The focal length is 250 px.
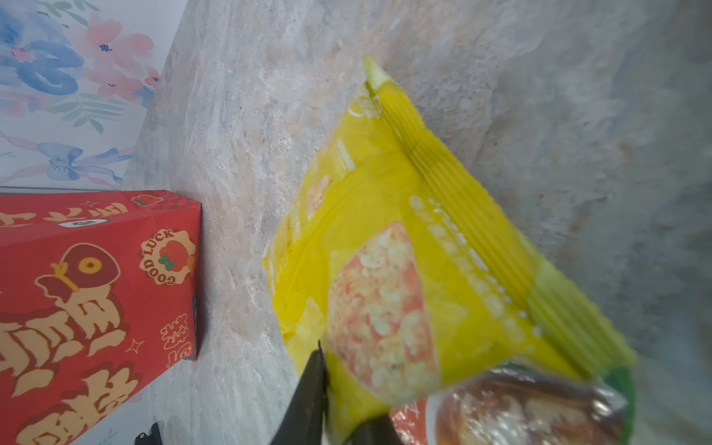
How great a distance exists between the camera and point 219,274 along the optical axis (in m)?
0.285

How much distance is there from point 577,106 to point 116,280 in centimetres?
33.6

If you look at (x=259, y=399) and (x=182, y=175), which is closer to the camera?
(x=259, y=399)

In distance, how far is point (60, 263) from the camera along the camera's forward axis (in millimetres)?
209

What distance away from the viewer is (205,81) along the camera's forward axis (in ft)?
0.946

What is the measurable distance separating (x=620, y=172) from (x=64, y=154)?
2.629 ft

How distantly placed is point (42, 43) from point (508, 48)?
0.551m

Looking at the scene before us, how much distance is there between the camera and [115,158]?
0.573m

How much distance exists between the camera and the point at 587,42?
0.297 feet

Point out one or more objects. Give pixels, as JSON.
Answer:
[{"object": "yellow packet", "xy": [404, 231]}]

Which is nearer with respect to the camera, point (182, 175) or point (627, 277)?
point (627, 277)

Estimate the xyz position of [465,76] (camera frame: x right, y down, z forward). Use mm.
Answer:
(60, -64, 116)

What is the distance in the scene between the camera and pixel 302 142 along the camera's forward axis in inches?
7.43

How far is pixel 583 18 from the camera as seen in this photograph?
91 millimetres

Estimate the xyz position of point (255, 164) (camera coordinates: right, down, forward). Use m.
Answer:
(-0.075, -0.050, 0.230)

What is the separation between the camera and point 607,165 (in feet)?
0.290

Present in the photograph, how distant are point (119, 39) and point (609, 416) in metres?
0.581

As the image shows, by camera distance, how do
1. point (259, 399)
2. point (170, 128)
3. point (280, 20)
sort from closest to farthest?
point (280, 20) → point (259, 399) → point (170, 128)
